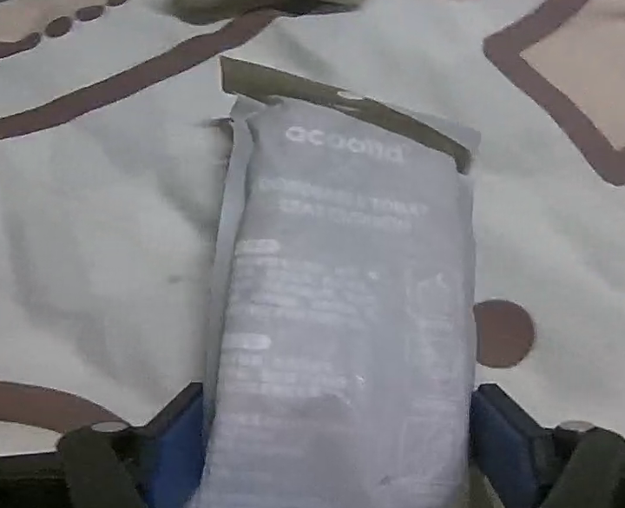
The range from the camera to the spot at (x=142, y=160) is 19 centimetres.
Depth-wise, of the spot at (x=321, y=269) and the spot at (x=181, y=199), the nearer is the spot at (x=321, y=269).
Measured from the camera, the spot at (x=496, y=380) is 16 centimetres away.
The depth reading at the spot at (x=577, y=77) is 21 centimetres.
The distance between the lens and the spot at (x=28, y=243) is 18 centimetres.
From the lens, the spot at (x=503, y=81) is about 20 centimetres away.
